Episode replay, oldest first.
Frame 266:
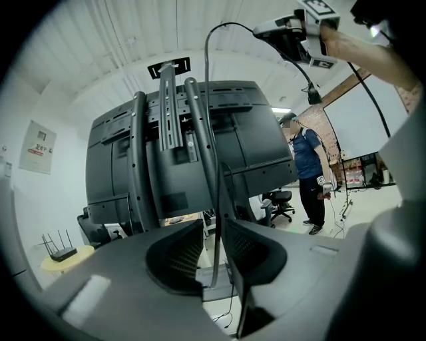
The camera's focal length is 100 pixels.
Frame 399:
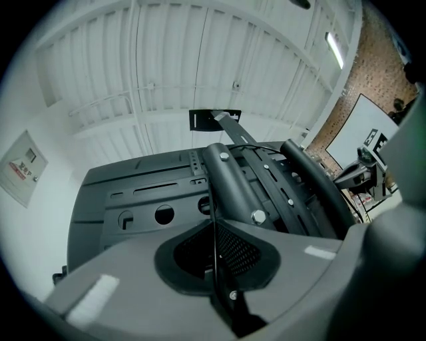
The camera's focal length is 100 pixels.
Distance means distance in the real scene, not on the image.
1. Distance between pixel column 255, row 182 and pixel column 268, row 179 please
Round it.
My estimate is 3 centimetres.
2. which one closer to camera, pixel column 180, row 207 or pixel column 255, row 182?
The closer one is pixel column 180, row 207.
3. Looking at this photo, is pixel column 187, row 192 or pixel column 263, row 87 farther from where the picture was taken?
Pixel column 263, row 87 is deeper.
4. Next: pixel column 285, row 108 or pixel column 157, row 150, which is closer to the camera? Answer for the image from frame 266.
Closer: pixel column 157, row 150
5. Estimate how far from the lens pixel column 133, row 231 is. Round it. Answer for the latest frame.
Approximately 11 centimetres.
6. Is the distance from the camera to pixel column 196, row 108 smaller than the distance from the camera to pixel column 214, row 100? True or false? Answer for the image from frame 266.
True
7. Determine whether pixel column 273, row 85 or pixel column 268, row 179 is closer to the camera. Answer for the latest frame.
Pixel column 268, row 179 is closer.
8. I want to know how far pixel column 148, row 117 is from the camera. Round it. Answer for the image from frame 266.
It's 31 centimetres away.
